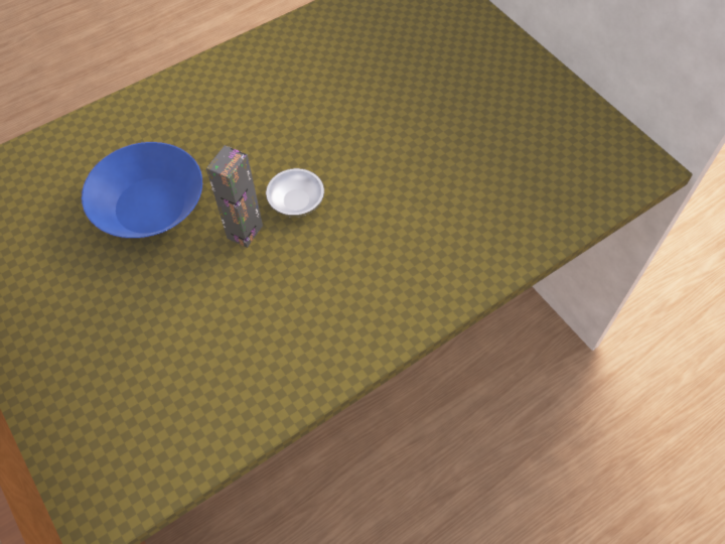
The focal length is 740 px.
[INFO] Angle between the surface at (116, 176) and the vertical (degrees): 40°
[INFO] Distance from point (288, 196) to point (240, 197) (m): 0.15 meters
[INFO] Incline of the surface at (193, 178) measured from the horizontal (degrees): 52°
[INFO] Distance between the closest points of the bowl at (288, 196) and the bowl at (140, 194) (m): 0.10 meters
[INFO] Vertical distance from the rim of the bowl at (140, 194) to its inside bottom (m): 0.04 meters
